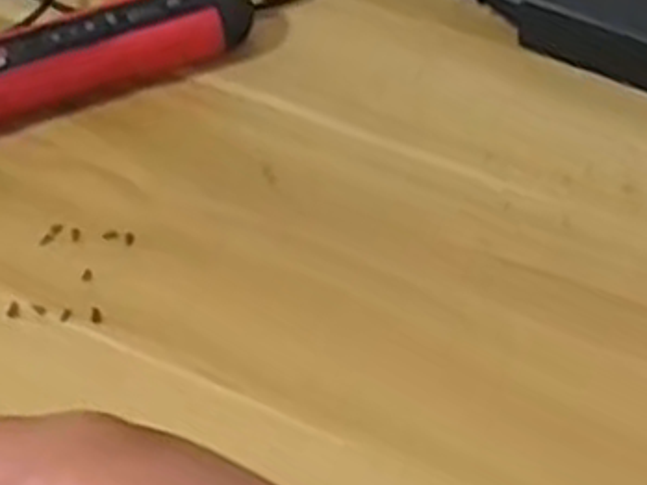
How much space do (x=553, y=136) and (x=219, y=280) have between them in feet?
0.526

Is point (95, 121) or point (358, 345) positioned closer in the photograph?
point (358, 345)

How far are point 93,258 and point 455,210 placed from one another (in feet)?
0.507

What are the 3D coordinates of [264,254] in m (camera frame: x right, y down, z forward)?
(-0.025, 0.005, 0.522)

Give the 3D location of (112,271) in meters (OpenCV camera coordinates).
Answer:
(-0.089, 0.012, 0.519)

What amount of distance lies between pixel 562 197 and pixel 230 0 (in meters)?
0.178

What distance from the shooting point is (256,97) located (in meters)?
0.573

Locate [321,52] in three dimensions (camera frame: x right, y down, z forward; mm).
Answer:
(-1, -90, 589)

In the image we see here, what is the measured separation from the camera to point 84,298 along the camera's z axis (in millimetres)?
511

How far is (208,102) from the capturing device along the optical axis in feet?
1.877

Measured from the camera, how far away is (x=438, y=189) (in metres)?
0.534

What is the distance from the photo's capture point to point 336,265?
51.6 cm

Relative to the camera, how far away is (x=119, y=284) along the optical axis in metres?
0.516

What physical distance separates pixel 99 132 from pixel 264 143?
3.02 inches

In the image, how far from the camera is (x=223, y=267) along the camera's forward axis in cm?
52.1

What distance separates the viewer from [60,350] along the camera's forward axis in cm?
50.0

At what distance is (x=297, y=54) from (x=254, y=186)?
81 mm

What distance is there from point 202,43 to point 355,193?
0.106 meters

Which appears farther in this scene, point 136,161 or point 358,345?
point 136,161

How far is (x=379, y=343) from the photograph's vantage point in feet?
1.636

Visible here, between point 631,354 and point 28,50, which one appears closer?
point 631,354
